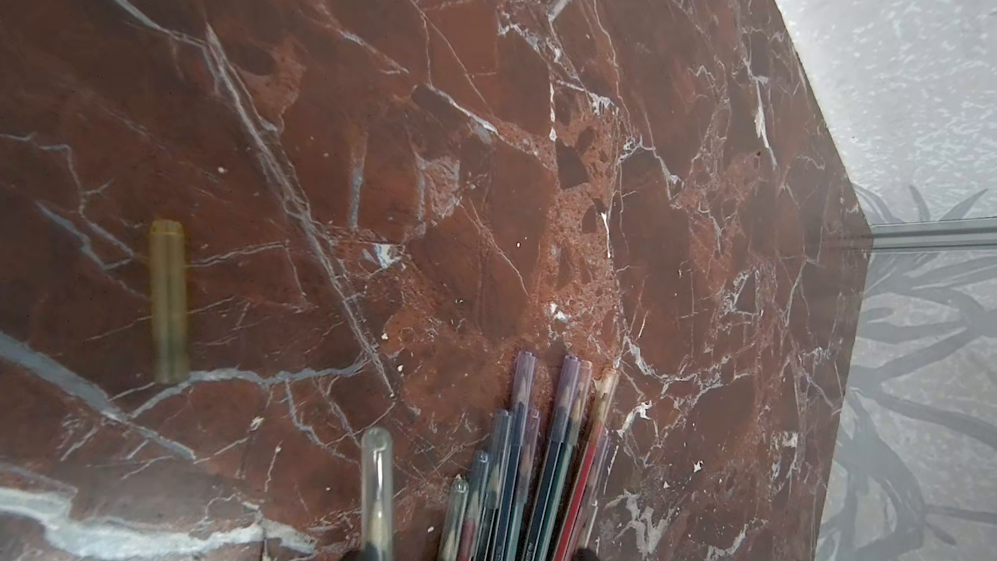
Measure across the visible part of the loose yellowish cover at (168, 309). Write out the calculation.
Physical size ≈ 5.0 cm
Opposite edges: (166, 219), (170, 384)
Size in the image = sqrt((170 - 166)^2 + (384 - 219)^2) = 165 px
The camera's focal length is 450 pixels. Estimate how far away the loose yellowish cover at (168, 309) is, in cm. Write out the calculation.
Depth = focal length * physical size / size in the image = 450 * 5.0 / 165 = 13.6 cm
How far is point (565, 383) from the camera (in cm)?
25.6
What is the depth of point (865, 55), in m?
0.47
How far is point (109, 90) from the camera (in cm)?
13.1
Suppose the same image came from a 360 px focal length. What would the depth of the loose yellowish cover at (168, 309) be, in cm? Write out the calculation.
Depth = focal length * physical size / size in the image = 360 * 5.0 / 165 = 10.9 cm
